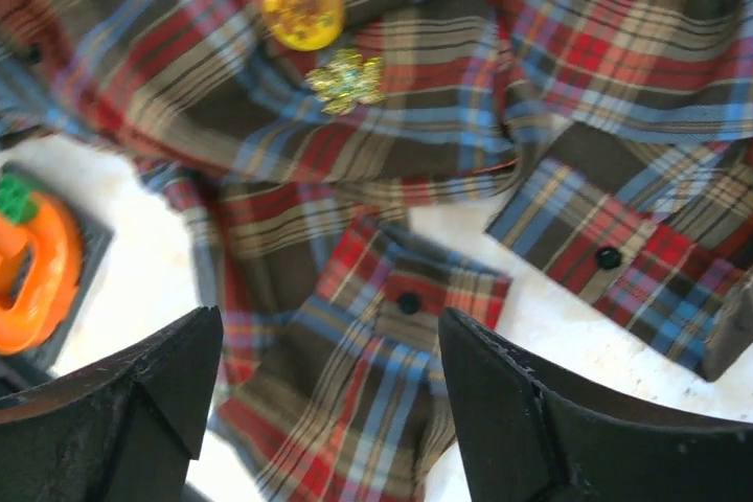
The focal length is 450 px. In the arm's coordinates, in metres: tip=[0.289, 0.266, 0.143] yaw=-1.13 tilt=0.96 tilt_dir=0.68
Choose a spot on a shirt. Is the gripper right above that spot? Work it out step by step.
Shirt: at (293, 161)
Spot straight below the gripper: (394, 299)
Offset right in the picture ≈ -0.050 m
Offset up in the picture ≈ 0.076 m
Picture right, in the arm's axes = (cos(yaw), sin(yaw)) = (cos(-1.13), sin(-1.13)) = (0.427, -0.904)
Picture up, in the arm's axes = (-sin(yaw), cos(yaw)) = (0.904, 0.427)
Move = offset right × picture right + offset up × picture up = -0.050 × (0.427, -0.904) + 0.076 × (0.904, 0.427) = (0.047, 0.078) m
Goal = tip + move = (0.289, 0.266) + (0.047, 0.078) = (0.336, 0.344) m
Distance to move = √(0.047² + 0.078²) = 0.091 m
Lined up (within 0.02 m)? 0.091 ≥ 0.02, so no
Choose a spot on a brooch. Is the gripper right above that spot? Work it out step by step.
Brooch: at (345, 83)
Spot straight below the gripper: (394, 299)
Offset right in the picture ≈ -0.029 m
Offset up in the picture ≈ 0.129 m
Picture right, in the arm's axes = (cos(yaw), sin(yaw)) = (cos(-1.13), sin(-1.13)) = (0.427, -0.904)
Picture up, in the arm's axes = (-sin(yaw), cos(yaw)) = (0.904, 0.427)
Move = offset right × picture right + offset up × picture up = -0.029 × (0.427, -0.904) + 0.129 × (0.904, 0.427) = (0.104, 0.081) m
Goal = tip + move = (0.289, 0.266) + (0.104, 0.081) = (0.393, 0.347) m
Distance to move = √(0.104² + 0.081²) = 0.132 m
Lined up (within 0.02 m)? 0.132 ≥ 0.02, so no
